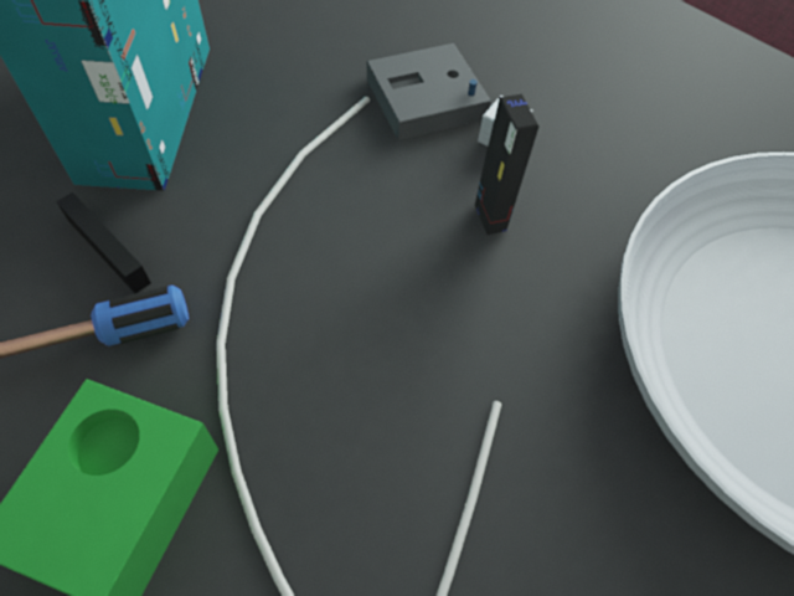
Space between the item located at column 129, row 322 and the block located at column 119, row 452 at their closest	3.1 cm
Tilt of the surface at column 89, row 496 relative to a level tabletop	0 degrees
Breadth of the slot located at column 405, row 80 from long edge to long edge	1.1 cm
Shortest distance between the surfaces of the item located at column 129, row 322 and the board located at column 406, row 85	17.6 cm
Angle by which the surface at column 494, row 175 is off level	90 degrees
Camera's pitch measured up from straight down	32 degrees
